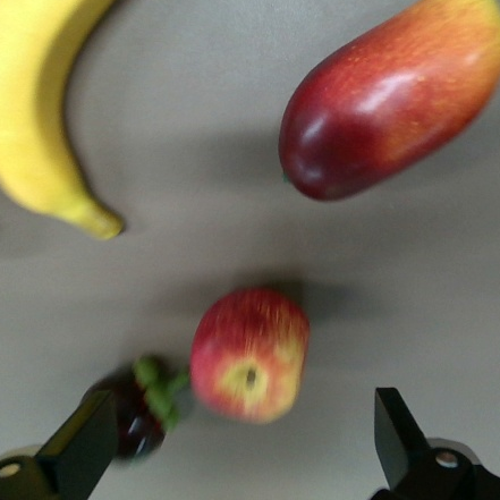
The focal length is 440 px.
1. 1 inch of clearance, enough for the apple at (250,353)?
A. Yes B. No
B. No
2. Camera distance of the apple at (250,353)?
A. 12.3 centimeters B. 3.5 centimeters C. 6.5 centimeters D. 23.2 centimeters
D. 23.2 centimeters
